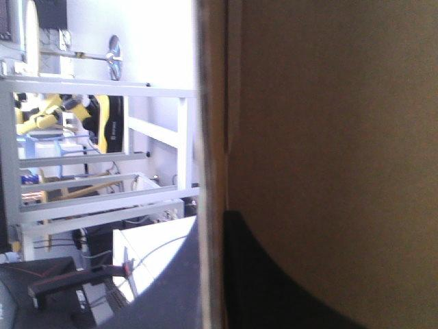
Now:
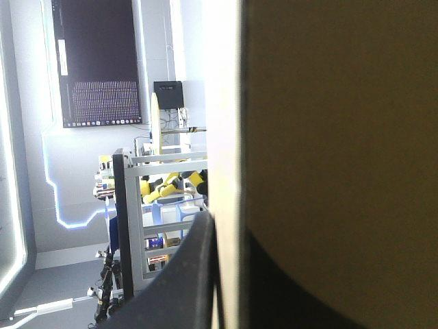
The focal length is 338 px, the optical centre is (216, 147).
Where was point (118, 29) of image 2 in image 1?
out of view
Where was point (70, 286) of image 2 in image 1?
out of view
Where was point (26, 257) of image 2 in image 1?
out of view
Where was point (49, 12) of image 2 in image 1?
out of view
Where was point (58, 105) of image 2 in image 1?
out of view
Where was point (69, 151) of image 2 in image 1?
out of view
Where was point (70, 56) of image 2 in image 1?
out of view
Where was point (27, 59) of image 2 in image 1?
out of view
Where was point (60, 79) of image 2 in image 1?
out of view
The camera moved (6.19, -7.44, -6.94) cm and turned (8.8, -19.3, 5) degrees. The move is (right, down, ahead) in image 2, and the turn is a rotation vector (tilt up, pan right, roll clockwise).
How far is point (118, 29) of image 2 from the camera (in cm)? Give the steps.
Match in image 1: out of view, so can't triangulate
Depth by eye: about 448.1 cm
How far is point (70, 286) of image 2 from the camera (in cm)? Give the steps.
Match in image 1: out of view, so can't triangulate
Depth by eye: about 420.3 cm
